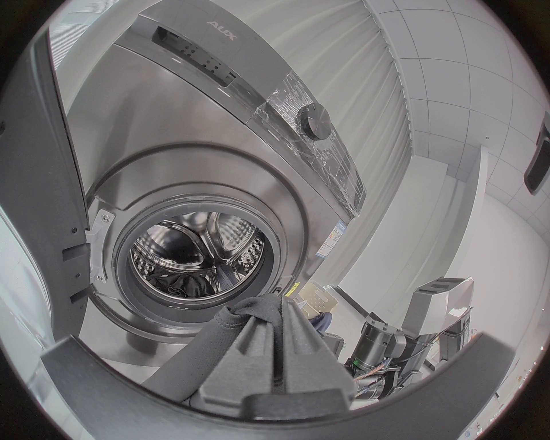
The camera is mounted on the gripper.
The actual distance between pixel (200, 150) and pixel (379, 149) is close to 1769 mm.
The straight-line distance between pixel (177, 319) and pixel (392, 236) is 2711 mm.
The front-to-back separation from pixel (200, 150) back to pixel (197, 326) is 119 mm.
